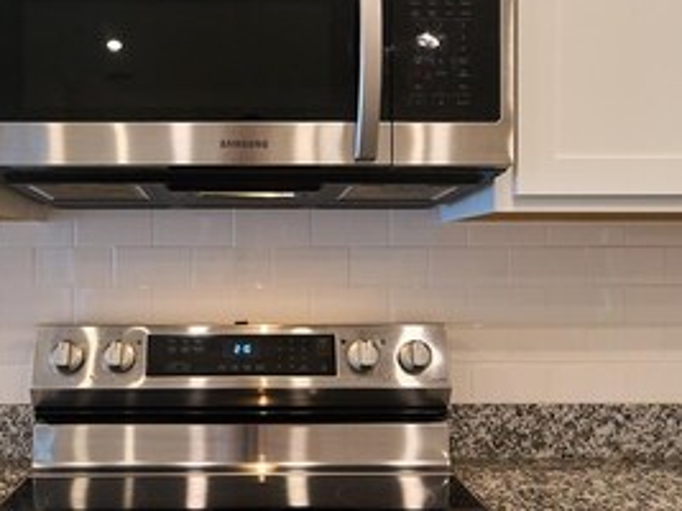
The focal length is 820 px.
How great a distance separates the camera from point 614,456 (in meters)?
1.60

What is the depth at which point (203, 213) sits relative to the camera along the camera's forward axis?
154 centimetres

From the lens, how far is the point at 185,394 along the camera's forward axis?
1.39 metres

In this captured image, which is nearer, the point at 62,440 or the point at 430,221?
the point at 62,440

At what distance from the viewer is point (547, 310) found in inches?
64.0

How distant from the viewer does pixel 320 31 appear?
3.93ft

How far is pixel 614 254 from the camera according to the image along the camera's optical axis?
5.39 ft

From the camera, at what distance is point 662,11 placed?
132cm

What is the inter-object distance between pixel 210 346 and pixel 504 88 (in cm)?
63

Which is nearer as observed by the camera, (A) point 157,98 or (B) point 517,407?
(A) point 157,98

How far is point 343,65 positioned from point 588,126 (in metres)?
0.39

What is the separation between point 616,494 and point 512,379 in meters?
0.31

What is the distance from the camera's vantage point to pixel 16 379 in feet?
4.87

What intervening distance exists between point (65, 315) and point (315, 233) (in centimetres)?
50

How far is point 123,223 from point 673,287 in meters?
1.05

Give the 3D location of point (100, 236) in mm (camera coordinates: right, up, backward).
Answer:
(-460, 36, -1512)

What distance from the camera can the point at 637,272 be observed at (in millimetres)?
1646

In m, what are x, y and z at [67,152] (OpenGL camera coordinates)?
(-0.40, 0.15, -1.15)

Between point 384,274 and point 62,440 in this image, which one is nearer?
point 62,440

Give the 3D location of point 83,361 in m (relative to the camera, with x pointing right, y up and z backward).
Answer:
(-0.45, -0.18, -1.37)

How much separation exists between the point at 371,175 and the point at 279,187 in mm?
173
